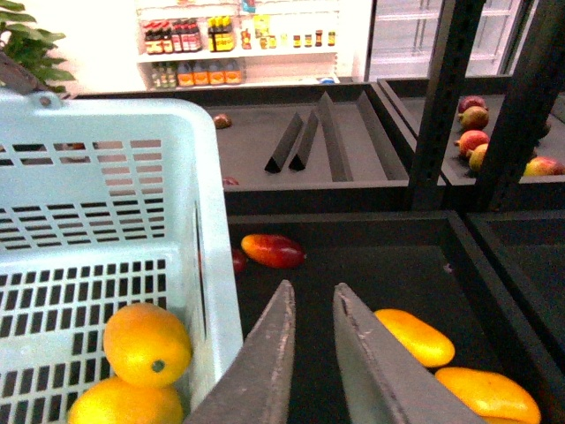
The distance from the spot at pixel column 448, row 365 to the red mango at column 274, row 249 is thirty-four centimetres.
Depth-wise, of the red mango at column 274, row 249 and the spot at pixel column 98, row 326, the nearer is the spot at pixel column 98, row 326.
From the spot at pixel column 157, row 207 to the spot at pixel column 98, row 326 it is fourteen centimetres.
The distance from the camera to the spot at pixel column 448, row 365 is fifty-two centimetres.
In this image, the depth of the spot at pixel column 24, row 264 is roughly thirty-nine centimetres.
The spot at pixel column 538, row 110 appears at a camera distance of fifty-nine centimetres.
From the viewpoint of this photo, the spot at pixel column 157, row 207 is thirty-six centimetres away.
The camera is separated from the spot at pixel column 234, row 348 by nineteen centimetres.
